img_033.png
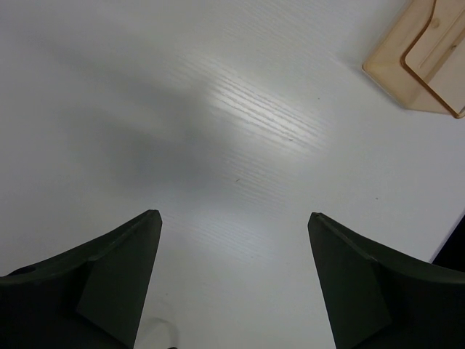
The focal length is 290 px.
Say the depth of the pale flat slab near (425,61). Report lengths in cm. 28.4
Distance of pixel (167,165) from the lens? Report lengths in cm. 28.0
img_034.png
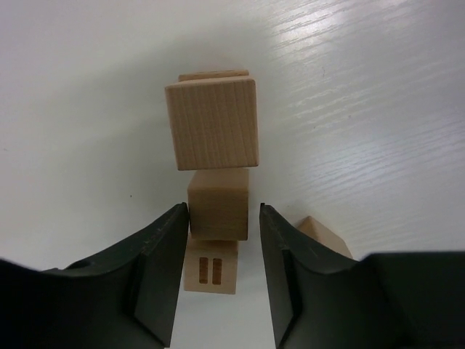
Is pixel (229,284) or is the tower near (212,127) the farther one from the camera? pixel (229,284)
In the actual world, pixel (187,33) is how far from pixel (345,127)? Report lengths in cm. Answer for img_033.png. 17.8
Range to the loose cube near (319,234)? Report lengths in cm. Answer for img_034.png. 15.7
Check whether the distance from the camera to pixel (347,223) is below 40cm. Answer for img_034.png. Yes.
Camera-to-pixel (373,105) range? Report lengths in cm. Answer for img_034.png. 14.6
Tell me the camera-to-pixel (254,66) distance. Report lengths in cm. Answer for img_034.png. 14.2
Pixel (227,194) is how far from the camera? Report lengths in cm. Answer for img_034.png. 13.6
